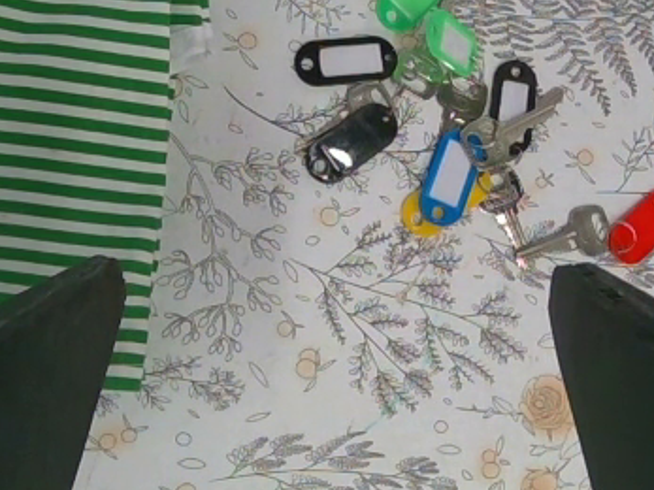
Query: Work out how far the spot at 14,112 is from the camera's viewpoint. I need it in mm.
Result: The spot at 14,112 sits about 305 millimetres away.
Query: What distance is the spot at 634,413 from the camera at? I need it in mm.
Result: It's 112 millimetres away.
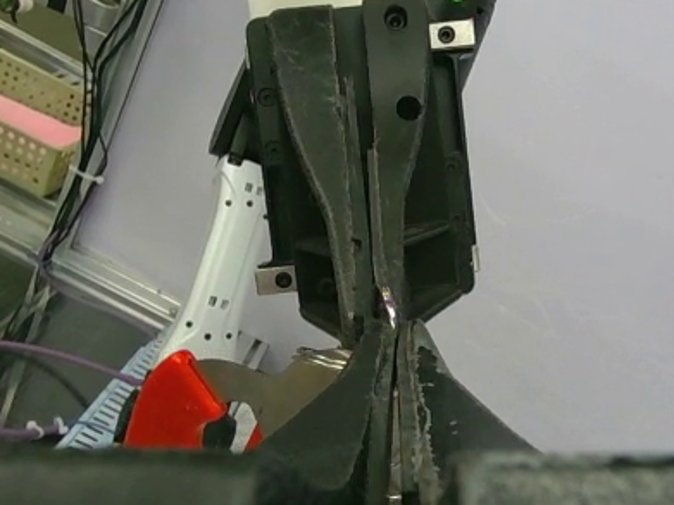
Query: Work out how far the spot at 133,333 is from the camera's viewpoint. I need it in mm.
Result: The spot at 133,333 sits about 865 millimetres away.
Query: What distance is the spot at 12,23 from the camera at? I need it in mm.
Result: It's 1300 millimetres away.
